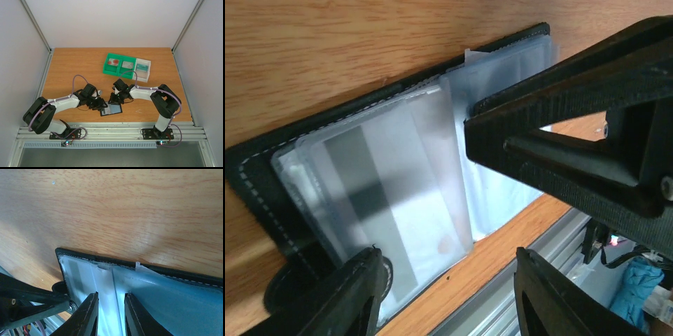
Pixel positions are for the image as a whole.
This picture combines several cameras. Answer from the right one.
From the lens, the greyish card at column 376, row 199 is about 3.9 in away.
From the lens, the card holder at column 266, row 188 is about 3.0 in away.
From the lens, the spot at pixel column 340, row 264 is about 3.8 in away.
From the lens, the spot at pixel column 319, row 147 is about 3.1 in away.
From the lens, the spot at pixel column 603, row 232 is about 13.7 in away.
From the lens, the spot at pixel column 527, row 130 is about 3.4 in away.
